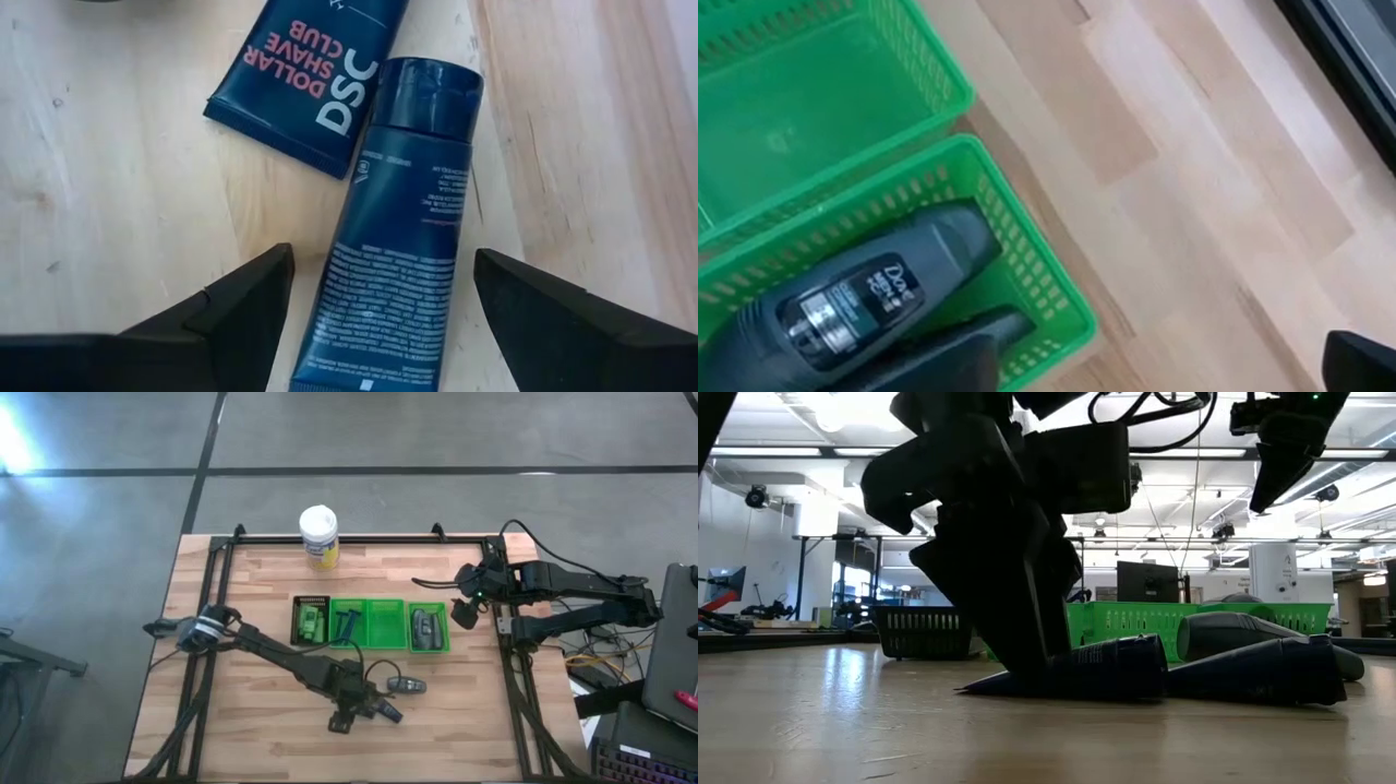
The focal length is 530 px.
Which way must you shift to be aligned with the grey tube located at (x=849, y=314): left or right?
left
how far forward must the claw go to be level with the grey tube located at (x=849, y=314)
Give it in m.
roughly 0.091 m
